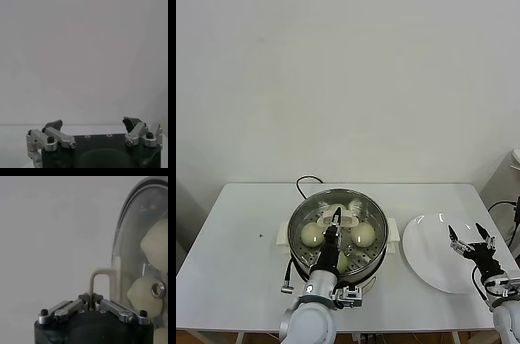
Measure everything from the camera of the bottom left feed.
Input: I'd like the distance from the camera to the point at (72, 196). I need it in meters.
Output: 0.585 m
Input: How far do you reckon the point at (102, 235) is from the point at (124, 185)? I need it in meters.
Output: 0.222 m
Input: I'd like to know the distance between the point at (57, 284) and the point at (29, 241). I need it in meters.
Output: 0.196 m
